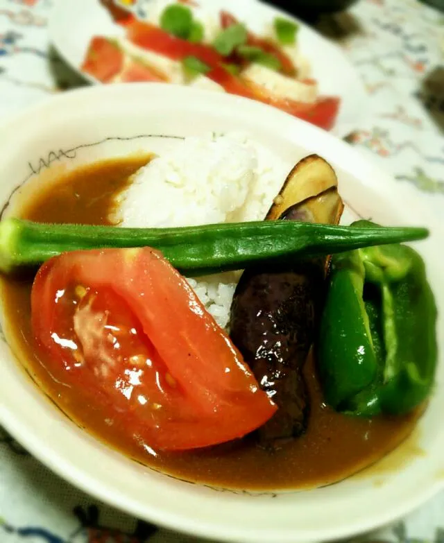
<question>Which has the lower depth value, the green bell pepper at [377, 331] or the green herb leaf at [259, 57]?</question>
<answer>the green bell pepper</answer>
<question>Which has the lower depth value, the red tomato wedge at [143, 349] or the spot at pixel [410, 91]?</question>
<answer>the red tomato wedge at [143, 349]</answer>
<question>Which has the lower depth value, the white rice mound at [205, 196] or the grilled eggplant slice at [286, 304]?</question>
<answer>the grilled eggplant slice</answer>
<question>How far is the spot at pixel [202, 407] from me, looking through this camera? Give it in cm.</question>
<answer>19.9 centimeters</answer>
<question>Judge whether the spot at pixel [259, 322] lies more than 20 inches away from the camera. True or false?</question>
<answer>false</answer>
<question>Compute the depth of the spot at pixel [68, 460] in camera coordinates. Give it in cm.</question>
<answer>18.1 centimeters</answer>
